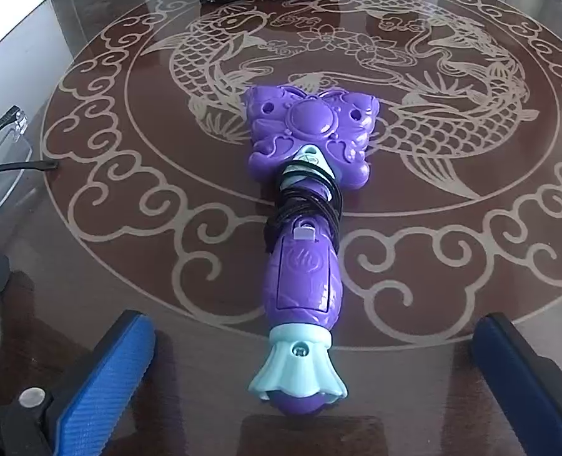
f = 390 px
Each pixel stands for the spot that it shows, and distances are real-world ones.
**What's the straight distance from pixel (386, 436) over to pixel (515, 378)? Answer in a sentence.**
From pixel (386, 436) to pixel (515, 378) it is 4.0 cm.

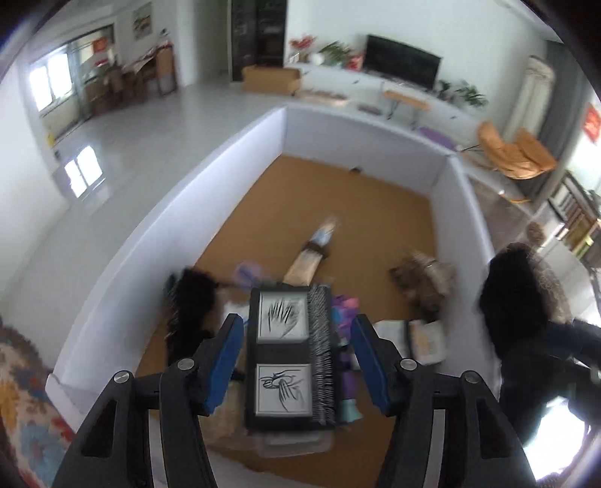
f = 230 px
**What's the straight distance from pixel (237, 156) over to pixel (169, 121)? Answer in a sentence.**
From pixel (237, 156) to pixel (169, 121) it is 243.8 cm.

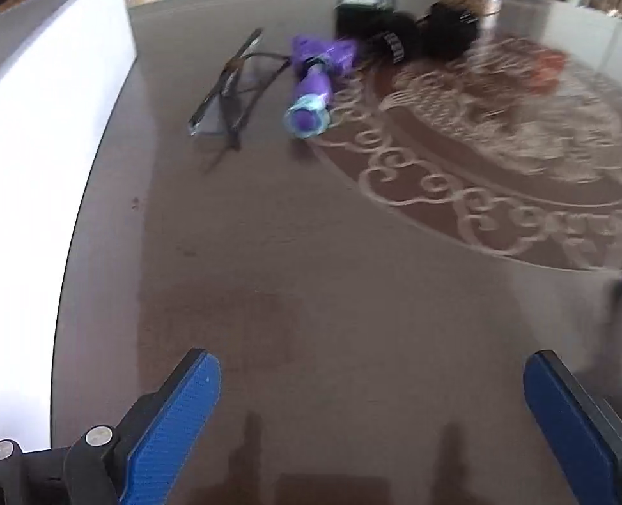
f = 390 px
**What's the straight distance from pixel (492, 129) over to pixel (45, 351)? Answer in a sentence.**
From pixel (492, 129) to pixel (45, 351) it is 30.2 cm.

